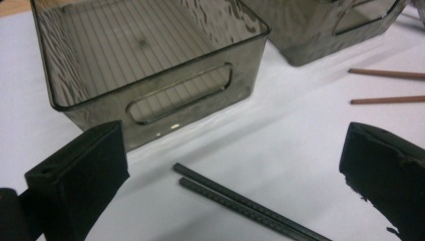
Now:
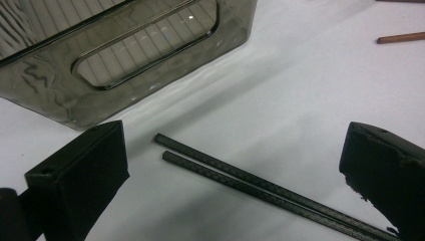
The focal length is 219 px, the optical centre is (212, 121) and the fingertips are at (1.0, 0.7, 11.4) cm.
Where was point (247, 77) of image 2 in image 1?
[249, 123]
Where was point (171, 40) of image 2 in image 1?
[192, 93]
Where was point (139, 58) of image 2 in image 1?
[166, 105]
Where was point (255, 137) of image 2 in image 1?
[255, 170]
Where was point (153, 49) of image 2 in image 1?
[177, 99]
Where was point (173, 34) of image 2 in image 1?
[194, 89]
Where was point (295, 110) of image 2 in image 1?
[287, 151]
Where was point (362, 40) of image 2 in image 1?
[339, 101]
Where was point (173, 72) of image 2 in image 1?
[192, 116]
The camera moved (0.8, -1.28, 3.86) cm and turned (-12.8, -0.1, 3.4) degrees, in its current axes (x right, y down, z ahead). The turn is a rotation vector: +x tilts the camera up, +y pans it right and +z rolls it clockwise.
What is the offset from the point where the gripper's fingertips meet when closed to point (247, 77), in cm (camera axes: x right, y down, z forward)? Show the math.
Same point in image 1: (249, 123)
Lens distortion: small
With the camera's turn undone = (249, 123) rotated by (12.8, 0.1, -3.4) degrees = (249, 71)
Shift in y = 71 - 77 = -6 px, too small to triangulate
Depth ~ 16.5 cm
Right of the camera = (x - centre x) * depth / focal length = (247 - 212) * 16.5 / 219 = 2.6 cm
Down from the camera = (y - centre y) * depth / focal length = (77 - 121) * 16.5 / 219 = -3.3 cm
Offset = (right, down, depth) - fingertips = (2.6, -3.3, 16.5) - (1.0, 0.7, 11.4) = (1.6, -4.0, 5.1) cm
Between the fingers? no
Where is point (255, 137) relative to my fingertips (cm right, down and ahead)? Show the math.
Same point in image 1: (255, 170)
Lens distortion: small
With the camera's turn undone = (255, 170) rotated by (12.8, 0.1, -3.4) degrees = (256, 118)
Shift in y = 118 - 137 = -19 px
Pixels from centre = 118 - 121 = -3 px
Depth = (focal length * move down - pixels from centre * move ahead) / shift = (219 * (-1.28) - (-3) * 3.86) / (-19) = (-280.32 - (-11.58)) / (-19) = -268.74 / (-19) = 14.1 cm
Right of the camera = (x - centre x) * depth / focal length = (255 - 212) * 14.1 / 219 = 2.8 cm
Down from the camera = (y - centre y) * depth / focal length = (137 - 121) * 14.1 / 219 = 1.0 cm
Offset = (right, down, depth) - fingertips = (2.8, 1.0, 14.1) - (1.0, 0.7, 11.4) = (1.8, 0.3, 2.7) cm
Between the fingers? no
